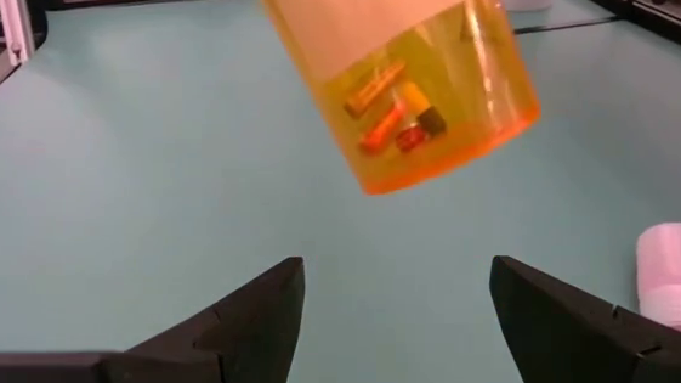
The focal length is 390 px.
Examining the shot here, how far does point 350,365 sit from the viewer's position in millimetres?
187

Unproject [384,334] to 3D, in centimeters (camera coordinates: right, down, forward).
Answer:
(2.2, 7.3, 19.7)

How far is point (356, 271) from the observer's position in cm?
22.6

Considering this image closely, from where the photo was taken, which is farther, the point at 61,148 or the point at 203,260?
the point at 61,148

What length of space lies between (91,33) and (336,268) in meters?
0.48

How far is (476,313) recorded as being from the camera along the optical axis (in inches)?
7.90

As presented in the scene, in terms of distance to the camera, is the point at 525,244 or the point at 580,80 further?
the point at 580,80

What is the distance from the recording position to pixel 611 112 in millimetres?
325

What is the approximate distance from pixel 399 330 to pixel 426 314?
17 millimetres

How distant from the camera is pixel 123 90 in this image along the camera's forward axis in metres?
0.40

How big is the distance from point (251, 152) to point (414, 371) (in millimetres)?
205

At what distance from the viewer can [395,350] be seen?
0.19m

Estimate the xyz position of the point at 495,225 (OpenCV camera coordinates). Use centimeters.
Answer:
(9.8, 2.2, 24.4)

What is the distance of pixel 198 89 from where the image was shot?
1.287 feet

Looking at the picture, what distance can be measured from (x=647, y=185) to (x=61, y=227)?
0.40 m

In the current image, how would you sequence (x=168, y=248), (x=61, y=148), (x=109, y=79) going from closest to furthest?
(x=168, y=248) < (x=61, y=148) < (x=109, y=79)

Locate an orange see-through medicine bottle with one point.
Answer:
(418, 82)

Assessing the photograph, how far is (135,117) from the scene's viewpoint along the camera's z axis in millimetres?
362
